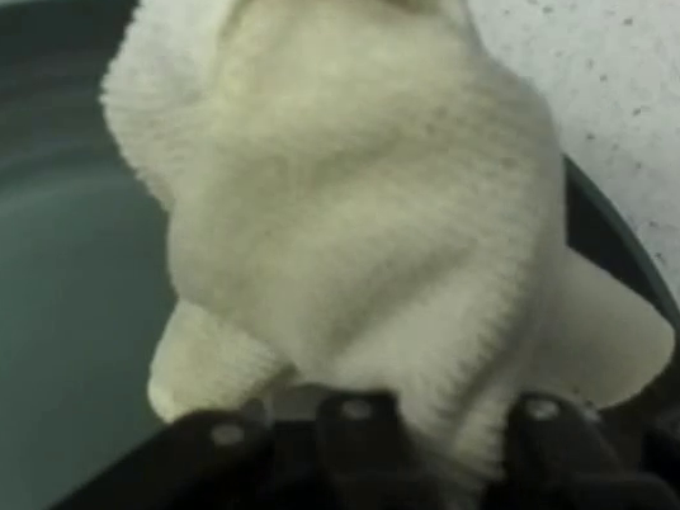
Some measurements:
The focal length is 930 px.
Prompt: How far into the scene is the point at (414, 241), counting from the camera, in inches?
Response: That's 5.4 in.

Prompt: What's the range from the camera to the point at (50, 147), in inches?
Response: Its depth is about 8.0 in.

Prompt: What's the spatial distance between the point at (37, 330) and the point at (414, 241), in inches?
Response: About 4.5 in apart.

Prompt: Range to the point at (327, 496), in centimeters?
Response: I'd estimate 10.6 cm.

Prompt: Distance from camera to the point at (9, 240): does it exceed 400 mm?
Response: No

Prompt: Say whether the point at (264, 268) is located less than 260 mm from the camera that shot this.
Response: Yes

